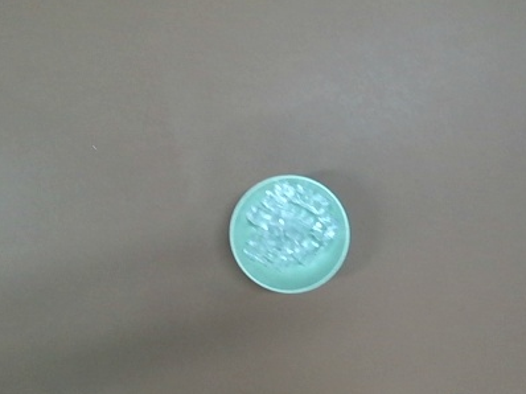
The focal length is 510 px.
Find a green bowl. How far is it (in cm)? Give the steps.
Location: (301, 278)
Endpoints: (230, 234), (349, 234)
Size in the image = 349 - 230 = 119 px
Real size ≈ 13.5 cm
Depth = focal length * real size / size in the image = 510 * 13.5 / 119 = 57.9 cm
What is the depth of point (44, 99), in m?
0.595
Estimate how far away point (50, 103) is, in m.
0.595
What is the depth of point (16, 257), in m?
0.616
